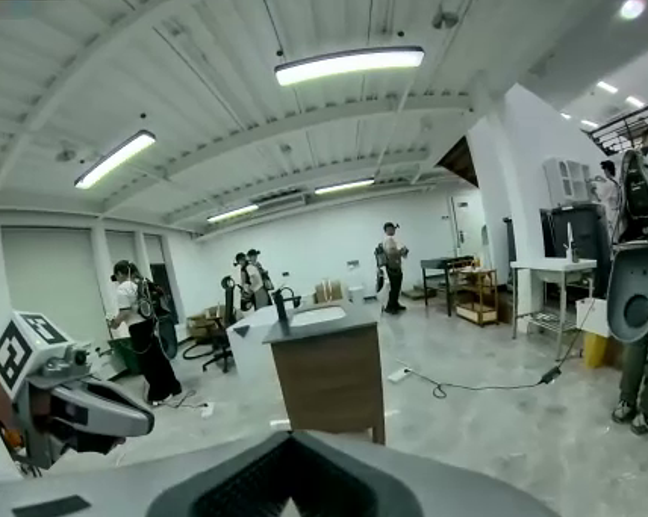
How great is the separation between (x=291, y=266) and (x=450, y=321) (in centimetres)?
351.5

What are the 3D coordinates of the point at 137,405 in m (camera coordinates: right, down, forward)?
(-0.199, 0.147, 0.160)

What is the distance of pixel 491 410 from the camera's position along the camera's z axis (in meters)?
1.068

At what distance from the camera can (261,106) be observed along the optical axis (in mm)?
2505

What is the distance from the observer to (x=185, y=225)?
490.4 cm

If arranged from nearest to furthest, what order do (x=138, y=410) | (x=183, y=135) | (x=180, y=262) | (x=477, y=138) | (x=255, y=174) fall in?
(x=138, y=410) → (x=183, y=135) → (x=477, y=138) → (x=255, y=174) → (x=180, y=262)

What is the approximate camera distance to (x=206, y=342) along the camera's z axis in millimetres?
2534

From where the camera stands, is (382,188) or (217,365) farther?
(382,188)

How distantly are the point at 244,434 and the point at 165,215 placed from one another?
4726 mm

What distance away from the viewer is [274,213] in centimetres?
522.6

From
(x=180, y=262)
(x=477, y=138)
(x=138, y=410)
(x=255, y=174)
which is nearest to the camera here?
(x=138, y=410)

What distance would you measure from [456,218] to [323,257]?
136.13 inches

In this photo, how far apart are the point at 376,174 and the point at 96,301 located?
18.677 feet

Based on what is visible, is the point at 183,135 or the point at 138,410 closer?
the point at 138,410

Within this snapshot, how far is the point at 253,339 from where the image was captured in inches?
82.19

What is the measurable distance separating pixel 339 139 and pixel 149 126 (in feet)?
8.716

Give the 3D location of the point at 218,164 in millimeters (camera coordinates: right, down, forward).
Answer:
(-1583, -1548, 3385)

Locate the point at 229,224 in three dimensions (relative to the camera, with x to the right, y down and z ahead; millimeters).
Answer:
(-2181, -865, 5185)

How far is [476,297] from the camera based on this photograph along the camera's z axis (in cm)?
319.2

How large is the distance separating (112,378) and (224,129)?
12.872 ft

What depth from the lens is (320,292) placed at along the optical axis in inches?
194.61

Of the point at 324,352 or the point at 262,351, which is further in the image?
the point at 262,351

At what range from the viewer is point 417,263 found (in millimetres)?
5462
